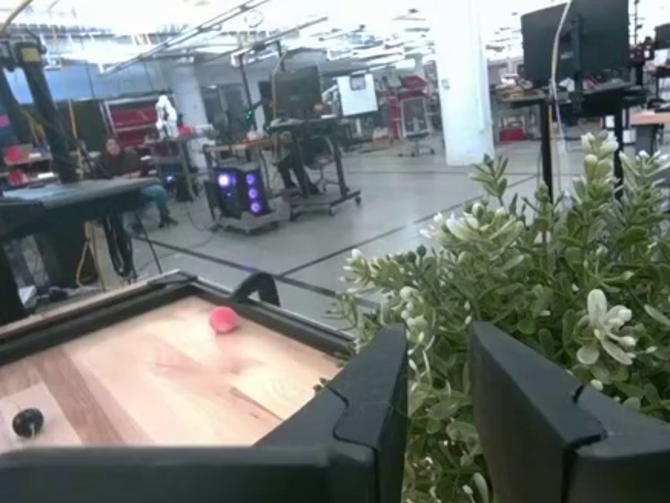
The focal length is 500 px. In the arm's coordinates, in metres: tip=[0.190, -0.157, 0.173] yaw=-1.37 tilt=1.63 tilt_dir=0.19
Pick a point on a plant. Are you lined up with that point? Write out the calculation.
Plant: at (438, 337)
Going straight down, the gripper lands: below the picture
Offset right in the picture ≈ 0.003 m
Offset up in the picture ≈ 0.046 m
Picture right, in the arm's axes = (cos(yaw), sin(yaw)) = (cos(-1.37), sin(-1.37)) = (0.199, -0.980)
Picture up, in the arm's axes = (-sin(yaw), cos(yaw)) = (0.980, 0.199)
Move = offset right * picture right + offset up * picture up = 0.003 * (0.199, -0.980) + 0.046 * (0.980, 0.199) = (0.046, 0.006) m
Target = tip + move = (0.190, -0.157) + (0.046, 0.006) = (0.236, -0.151) m
Length of the move = sqrt(0.046^2 + 0.006^2) = 0.046 m
Lined up (within 0.02 m)? 0.046 >= 0.02, so no
